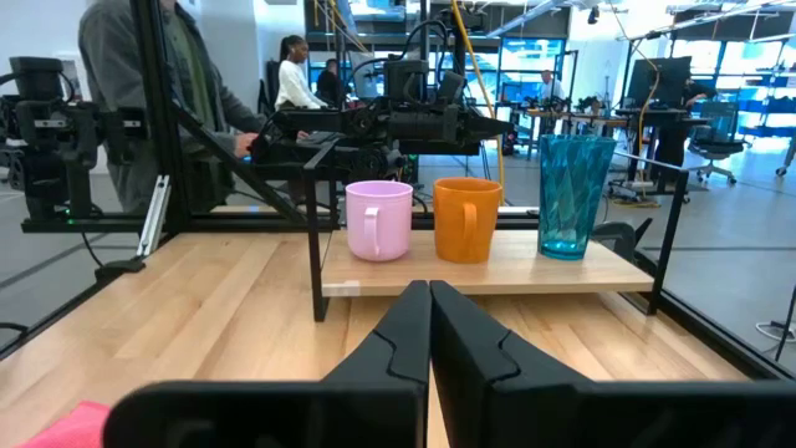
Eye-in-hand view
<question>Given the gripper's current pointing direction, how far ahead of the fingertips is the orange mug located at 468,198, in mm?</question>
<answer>373</answer>
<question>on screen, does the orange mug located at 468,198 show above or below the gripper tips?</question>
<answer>Above</answer>
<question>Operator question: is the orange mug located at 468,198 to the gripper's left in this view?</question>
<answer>Nope</answer>
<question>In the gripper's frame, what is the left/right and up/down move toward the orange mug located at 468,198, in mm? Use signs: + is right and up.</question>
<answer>(77, -83)</answer>
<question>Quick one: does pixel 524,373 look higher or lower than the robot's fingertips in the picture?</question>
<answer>Lower</answer>
